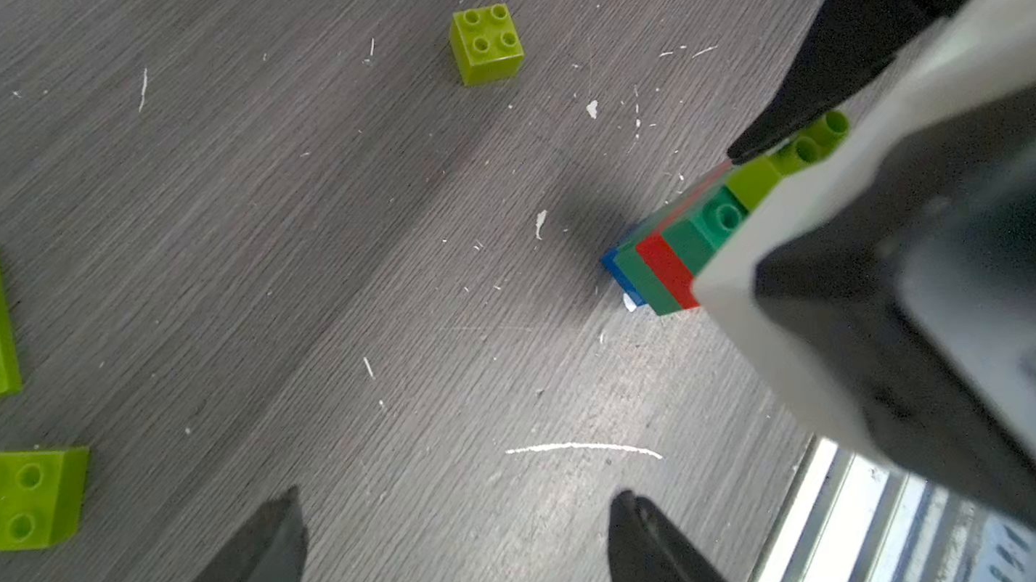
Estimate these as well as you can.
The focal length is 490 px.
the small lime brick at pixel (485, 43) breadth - 35 mm
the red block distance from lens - 183 mm
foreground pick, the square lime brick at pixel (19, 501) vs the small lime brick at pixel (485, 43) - The square lime brick
